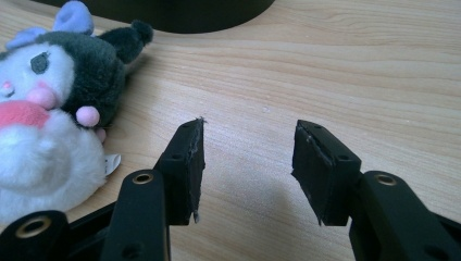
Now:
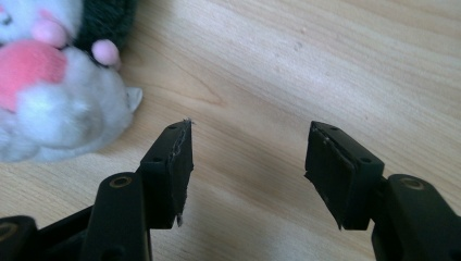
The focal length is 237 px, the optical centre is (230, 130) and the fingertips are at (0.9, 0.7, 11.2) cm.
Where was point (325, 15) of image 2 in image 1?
[284, 85]
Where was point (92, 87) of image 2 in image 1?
[67, 138]
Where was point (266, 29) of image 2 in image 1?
[235, 100]
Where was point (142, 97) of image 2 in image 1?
[120, 163]
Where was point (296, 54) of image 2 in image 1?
[264, 116]
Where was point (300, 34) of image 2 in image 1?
[265, 100]
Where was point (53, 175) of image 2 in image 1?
out of view
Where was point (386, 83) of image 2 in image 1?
[355, 130]
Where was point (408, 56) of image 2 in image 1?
[366, 106]
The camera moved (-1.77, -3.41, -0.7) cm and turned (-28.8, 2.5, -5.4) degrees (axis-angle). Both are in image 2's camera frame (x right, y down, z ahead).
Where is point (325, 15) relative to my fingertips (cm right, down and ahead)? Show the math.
In image 1: (284, 85)
Lens distortion: small
With the camera's turn undone = (284, 85) rotated by (28.8, -2.5, 5.4) degrees = (297, -57)
Shift in y = -57 - 15 = -72 px
Pixels from centre = -57 - 130 = -187 px
Depth = (focal length * move down - pixels from centre * move ahead) / shift = (237 * (-3.41) - (-187) * (-0.7)) / (-72) = (-808.17 - 130.9) / (-72) = -939.07 / (-72) = 13.0 cm
Right of the camera = (x - centre x) * depth / focal length = (325 - 230) * 13.0 / 237 = 5.2 cm
Down from the camera = (y - centre y) * depth / focal length = (15 - 130) * 13.0 / 237 = -6.3 cm
From the fingertips = (right, down, depth) - fingertips = (5.2, -6.3, 13.0) - (0.9, 0.7, 11.2) = (4.3, -7.0, 1.8) cm
Between the fingers? no
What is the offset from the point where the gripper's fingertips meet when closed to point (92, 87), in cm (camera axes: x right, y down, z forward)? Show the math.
In image 1: (67, 138)
Lens distortion: small
With the camera's turn undone = (67, 138) rotated by (28.8, -2.5, 5.4) degrees = (32, -12)
Shift in y = -12 - 87 = -99 px
Pixels from centre = -12 - 130 = -142 px
Depth = (focal length * move down - pixels from centre * move ahead) / shift = (237 * (-3.41) - (-142) * (-0.7)) / (-99) = (-808.17 - 99.4) / (-99) = -907.57 / (-99) = 9.2 cm
Right of the camera = (x - centre x) * depth / focal length = (92 - 230) * 9.2 / 237 = -5.4 cm
Down from the camera = (y - centre y) * depth / focal length = (87 - 130) * 9.2 / 237 = -1.7 cm
From the fingertips = (right, down, depth) - fingertips = (-5.4, -1.7, 9.2) - (0.9, 0.7, 11.2) = (-6.3, -2.4, -2.0) cm
Between the fingers? no
